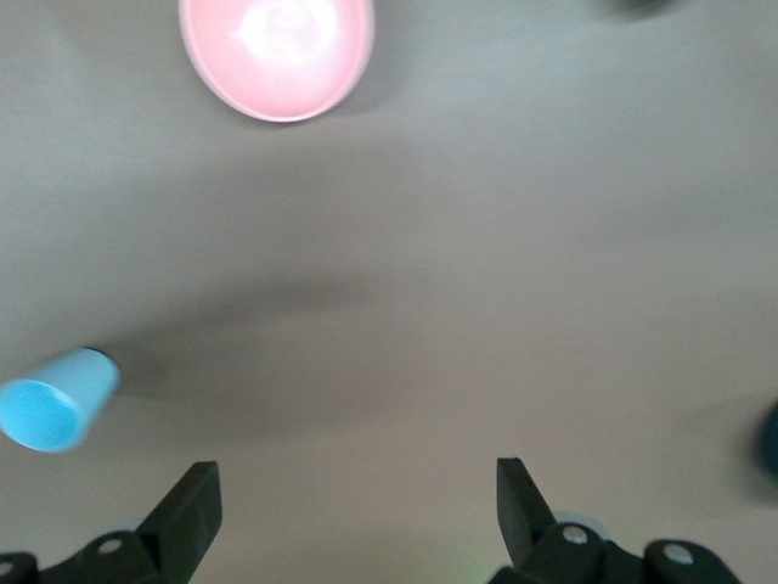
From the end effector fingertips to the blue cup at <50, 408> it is 43.8 cm.
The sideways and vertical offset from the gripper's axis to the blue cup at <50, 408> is 32.1 cm to the left and 8.5 cm down.
